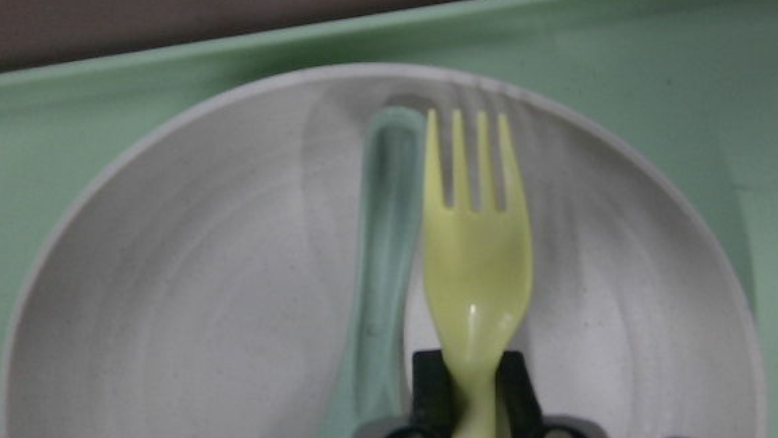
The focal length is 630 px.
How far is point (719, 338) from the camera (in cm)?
18.4
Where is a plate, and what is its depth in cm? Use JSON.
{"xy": [173, 348], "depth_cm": 17.9}
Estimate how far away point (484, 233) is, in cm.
15.1
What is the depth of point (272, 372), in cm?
18.1
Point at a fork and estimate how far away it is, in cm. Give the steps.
Pixel: (477, 248)
Opposite edges: (427, 300), (528, 300)
Apparent size = 528 - 427 = 101 px
Physical size ≈ 2.4 cm
Depth = focal length × physical size / apparent size = 630 × 2.4 / 101 = 15.0 cm
